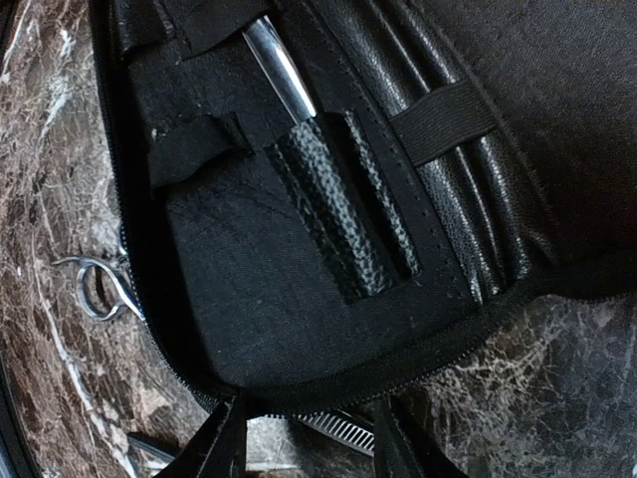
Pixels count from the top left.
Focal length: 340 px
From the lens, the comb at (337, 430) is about 10.3 cm away.
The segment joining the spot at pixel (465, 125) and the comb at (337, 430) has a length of 10.4 cm.
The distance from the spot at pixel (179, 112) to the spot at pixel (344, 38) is 6.2 cm.
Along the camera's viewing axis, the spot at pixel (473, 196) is 9.1 cm out.
